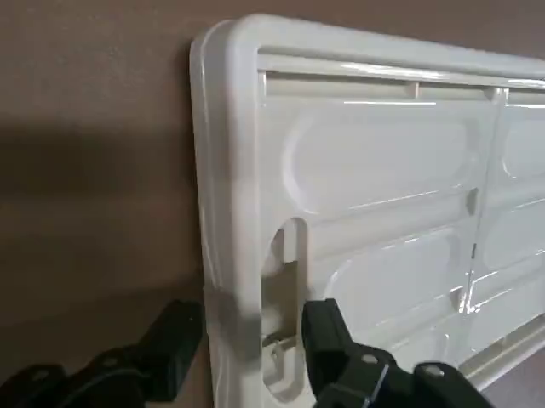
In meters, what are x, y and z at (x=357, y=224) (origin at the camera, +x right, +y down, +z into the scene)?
(0.046, 0.010, 0.186)

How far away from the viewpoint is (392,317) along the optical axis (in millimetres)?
225

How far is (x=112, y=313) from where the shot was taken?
0.163m

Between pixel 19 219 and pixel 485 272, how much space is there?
12.77 inches

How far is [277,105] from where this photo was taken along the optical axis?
0.141 m

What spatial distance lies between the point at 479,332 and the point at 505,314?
44 mm

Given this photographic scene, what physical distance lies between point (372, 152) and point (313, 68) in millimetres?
62

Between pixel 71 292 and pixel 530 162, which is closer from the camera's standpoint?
pixel 71 292

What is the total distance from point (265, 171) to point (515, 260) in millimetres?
289

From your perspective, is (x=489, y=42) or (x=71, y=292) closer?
(x=71, y=292)

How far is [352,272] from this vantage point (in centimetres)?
19.3

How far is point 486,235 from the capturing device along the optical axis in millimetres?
266

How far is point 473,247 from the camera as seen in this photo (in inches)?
10.20

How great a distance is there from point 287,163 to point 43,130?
10.2 centimetres

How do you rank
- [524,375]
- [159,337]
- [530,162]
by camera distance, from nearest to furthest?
[159,337], [530,162], [524,375]

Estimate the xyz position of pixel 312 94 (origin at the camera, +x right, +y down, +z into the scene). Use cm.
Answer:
(1.7, -5.1, 14.9)

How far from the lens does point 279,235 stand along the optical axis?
0.558 ft

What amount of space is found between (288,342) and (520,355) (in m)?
0.286

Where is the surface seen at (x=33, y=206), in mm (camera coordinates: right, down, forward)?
(-101, -1, 137)

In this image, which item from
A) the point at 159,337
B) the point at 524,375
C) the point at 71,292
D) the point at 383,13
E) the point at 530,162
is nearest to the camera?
the point at 159,337

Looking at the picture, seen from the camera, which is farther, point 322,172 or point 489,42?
point 489,42

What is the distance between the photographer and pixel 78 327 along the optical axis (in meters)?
0.157

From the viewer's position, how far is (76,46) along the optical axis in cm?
13.2
